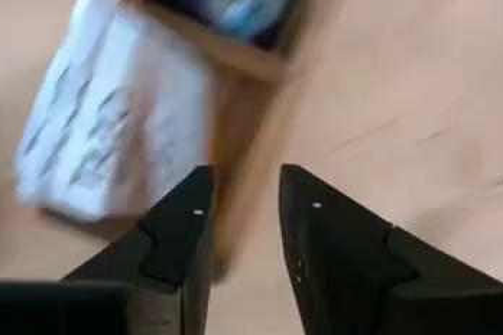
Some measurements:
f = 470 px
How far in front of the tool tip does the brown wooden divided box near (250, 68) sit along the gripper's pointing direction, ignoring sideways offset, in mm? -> around 100 mm
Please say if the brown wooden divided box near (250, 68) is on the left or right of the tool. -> right
